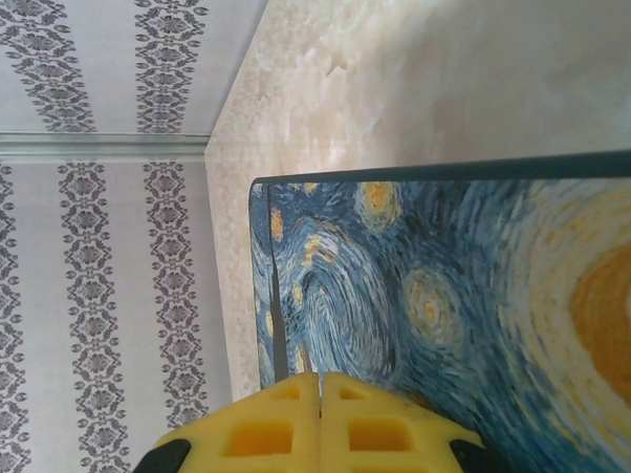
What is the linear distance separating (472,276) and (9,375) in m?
0.773

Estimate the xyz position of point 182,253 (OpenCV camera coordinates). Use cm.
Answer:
(-24.1, 3.1, 75.1)

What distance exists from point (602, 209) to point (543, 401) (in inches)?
1.14

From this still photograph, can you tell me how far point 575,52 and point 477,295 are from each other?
0.313 ft

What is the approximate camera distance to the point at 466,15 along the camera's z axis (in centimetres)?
15.7

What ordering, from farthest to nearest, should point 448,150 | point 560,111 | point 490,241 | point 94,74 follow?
point 94,74 > point 448,150 > point 560,111 > point 490,241

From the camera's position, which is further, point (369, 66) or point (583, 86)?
point (369, 66)

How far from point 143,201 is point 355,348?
0.709 meters

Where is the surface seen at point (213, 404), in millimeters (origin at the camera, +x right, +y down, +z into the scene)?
(-182, 299, 732)

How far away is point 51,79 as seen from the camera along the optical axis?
51.7 cm

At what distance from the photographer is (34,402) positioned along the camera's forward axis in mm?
635

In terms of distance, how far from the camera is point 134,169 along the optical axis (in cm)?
73.9

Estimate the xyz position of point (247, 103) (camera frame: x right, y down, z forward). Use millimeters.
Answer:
(-73, -144, 446)

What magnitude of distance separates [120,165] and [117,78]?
0.230 m

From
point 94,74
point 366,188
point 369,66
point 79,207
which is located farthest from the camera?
point 79,207

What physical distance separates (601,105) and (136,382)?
0.749 metres

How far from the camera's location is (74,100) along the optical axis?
57.5 cm

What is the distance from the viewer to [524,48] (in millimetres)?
136

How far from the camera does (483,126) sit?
155 millimetres

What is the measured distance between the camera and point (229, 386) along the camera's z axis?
0.747 metres

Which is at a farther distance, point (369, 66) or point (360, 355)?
point (369, 66)

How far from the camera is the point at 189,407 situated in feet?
2.354

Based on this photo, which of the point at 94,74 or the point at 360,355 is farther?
the point at 94,74
